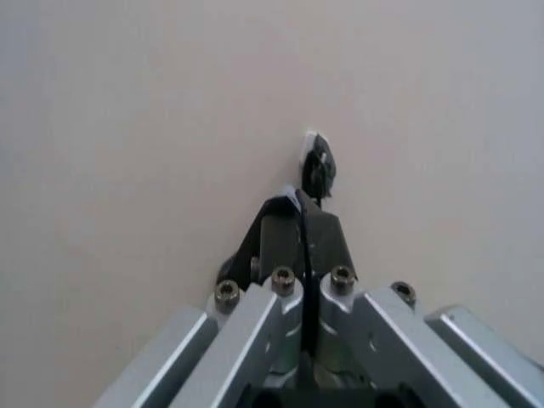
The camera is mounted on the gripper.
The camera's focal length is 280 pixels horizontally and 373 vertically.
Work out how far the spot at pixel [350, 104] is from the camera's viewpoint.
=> 52.3 cm
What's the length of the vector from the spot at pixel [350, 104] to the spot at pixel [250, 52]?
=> 20.4 cm
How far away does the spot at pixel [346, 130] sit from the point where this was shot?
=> 52.8 cm
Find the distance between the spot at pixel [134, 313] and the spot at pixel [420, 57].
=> 64.5 cm
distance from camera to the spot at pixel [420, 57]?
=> 55.9 cm
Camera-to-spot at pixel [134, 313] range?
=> 43.8 cm
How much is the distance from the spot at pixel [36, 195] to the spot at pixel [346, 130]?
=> 50.4 cm
